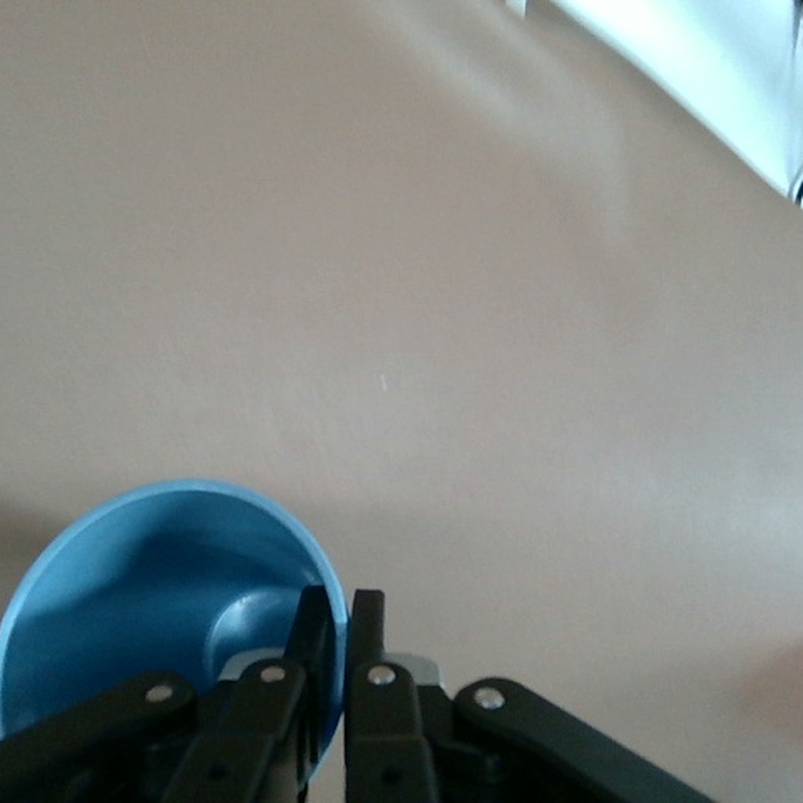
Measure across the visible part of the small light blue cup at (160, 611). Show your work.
Actual size ≈ 7.2 cm
Edge pixels: (8, 606), (346, 618)
Apparent size = √((346 - 8)² + (618 - 606)²) = 338 px
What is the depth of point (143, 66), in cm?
27.8
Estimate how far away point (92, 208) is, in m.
0.265
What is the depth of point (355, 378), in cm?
34.1
